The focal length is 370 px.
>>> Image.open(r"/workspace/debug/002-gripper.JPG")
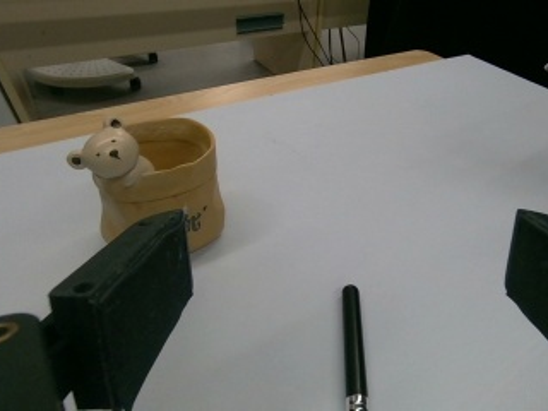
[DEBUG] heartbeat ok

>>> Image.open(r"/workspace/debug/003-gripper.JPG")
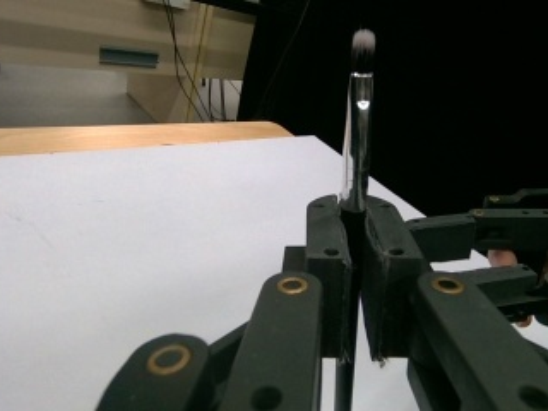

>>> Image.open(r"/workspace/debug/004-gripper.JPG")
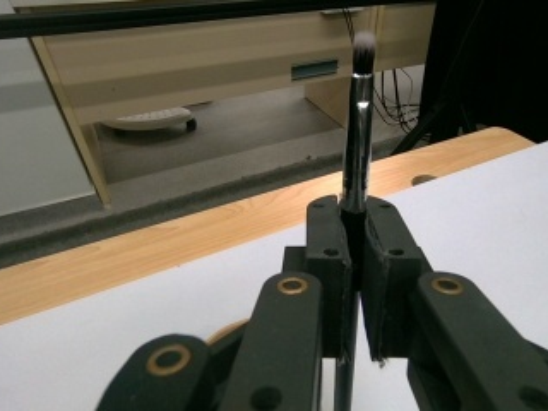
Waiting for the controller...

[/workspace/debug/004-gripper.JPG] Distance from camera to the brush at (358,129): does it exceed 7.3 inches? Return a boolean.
false
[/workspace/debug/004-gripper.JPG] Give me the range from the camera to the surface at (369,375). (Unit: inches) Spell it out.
eleven inches
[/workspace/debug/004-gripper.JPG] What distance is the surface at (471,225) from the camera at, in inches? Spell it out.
sixteen inches
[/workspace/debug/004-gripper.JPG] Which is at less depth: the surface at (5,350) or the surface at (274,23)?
the surface at (5,350)
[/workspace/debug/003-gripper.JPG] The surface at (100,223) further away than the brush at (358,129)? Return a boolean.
true
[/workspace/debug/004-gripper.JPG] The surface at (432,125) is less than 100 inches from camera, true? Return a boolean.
true
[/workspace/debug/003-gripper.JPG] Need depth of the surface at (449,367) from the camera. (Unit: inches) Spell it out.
two inches
